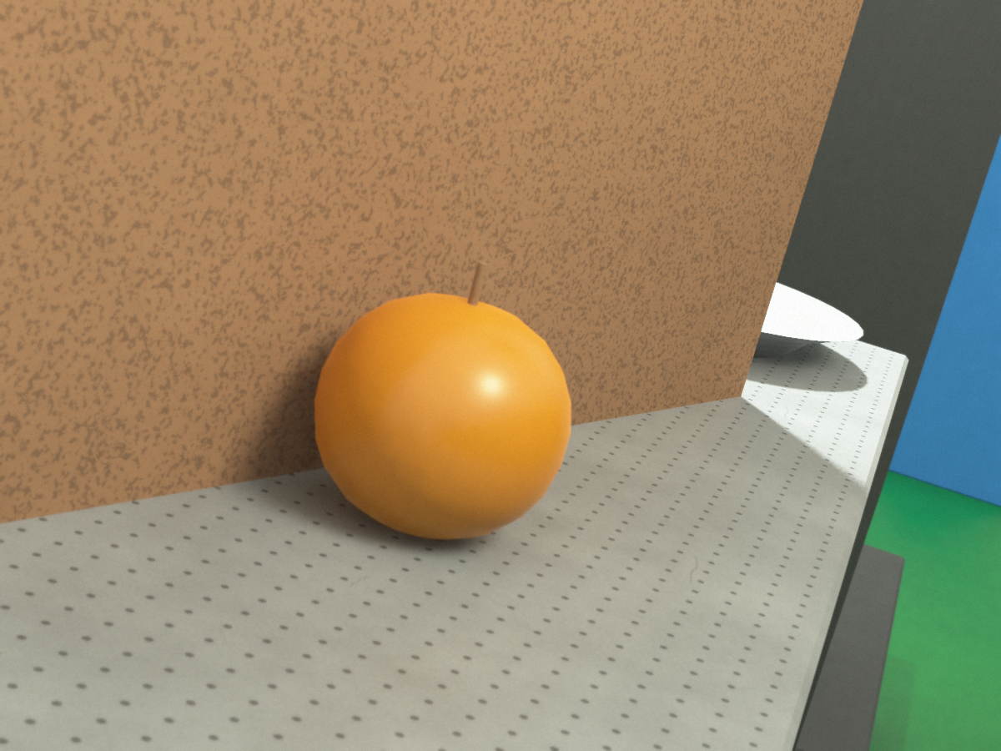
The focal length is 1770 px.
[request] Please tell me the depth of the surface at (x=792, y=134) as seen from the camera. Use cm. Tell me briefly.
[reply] 60.9 cm.
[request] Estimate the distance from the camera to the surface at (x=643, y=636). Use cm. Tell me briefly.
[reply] Looks like 40.0 cm.
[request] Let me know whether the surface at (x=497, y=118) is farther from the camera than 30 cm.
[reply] yes
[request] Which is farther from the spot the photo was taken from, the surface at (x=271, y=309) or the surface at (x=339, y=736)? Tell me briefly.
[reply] the surface at (x=271, y=309)
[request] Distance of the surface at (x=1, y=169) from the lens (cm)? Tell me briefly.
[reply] Close to 33.3 cm.
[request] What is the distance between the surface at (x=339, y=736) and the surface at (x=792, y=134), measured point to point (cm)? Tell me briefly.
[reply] Estimated: 35.3 cm.
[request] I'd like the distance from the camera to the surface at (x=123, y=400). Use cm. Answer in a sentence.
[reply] That's 38.3 cm.
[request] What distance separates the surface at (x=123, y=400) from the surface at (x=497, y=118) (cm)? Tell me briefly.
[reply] About 13.3 cm.
